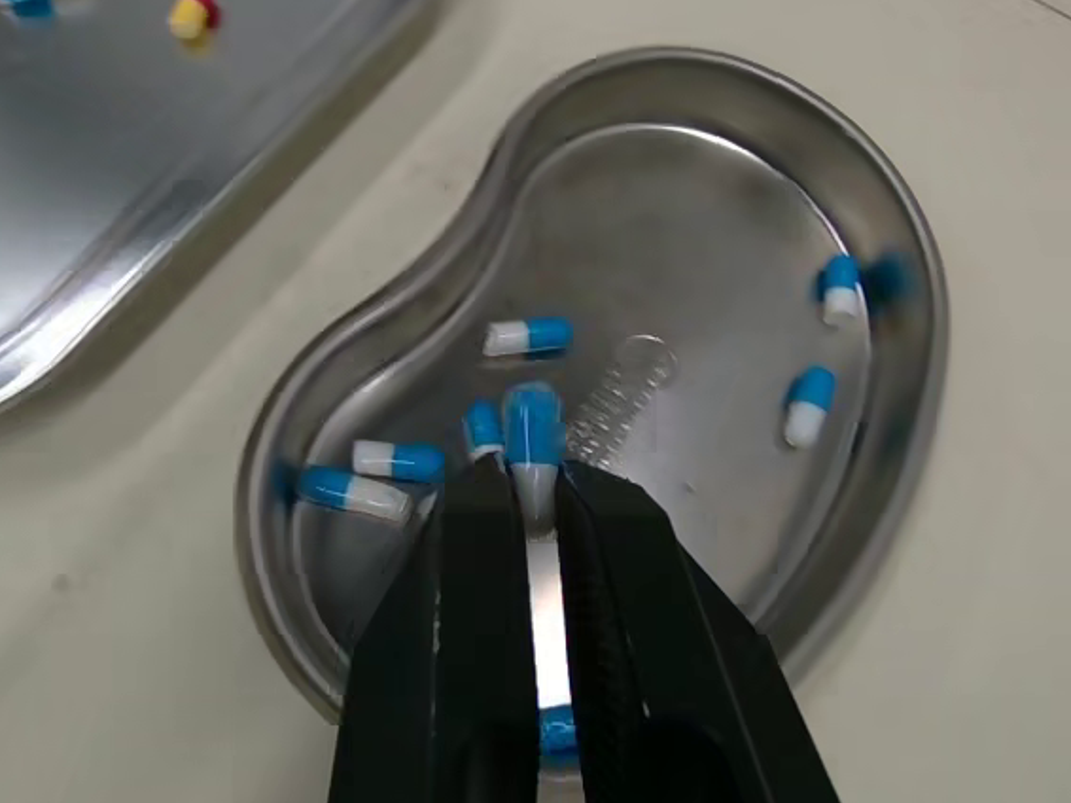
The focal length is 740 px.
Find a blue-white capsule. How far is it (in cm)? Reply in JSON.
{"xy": [326, 487], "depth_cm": 15.3}
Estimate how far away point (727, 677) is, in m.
0.06
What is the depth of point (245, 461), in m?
0.14
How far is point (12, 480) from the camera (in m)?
0.16
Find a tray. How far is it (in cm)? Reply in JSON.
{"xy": [667, 199], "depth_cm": 19.3}
